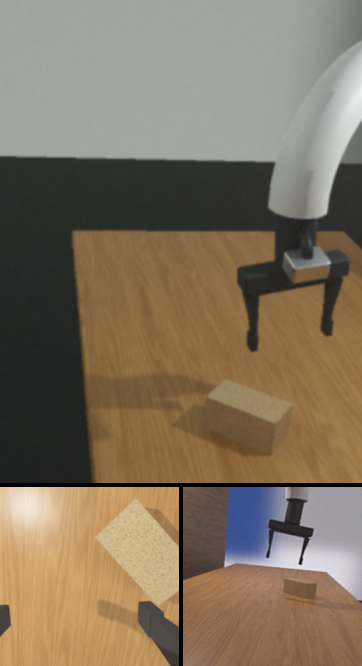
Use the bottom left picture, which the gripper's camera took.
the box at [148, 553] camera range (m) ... 0.182
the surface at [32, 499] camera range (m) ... 0.227
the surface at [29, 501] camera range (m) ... 0.228
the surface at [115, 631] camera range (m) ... 0.261
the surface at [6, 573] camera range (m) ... 0.255
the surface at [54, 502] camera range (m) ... 0.225
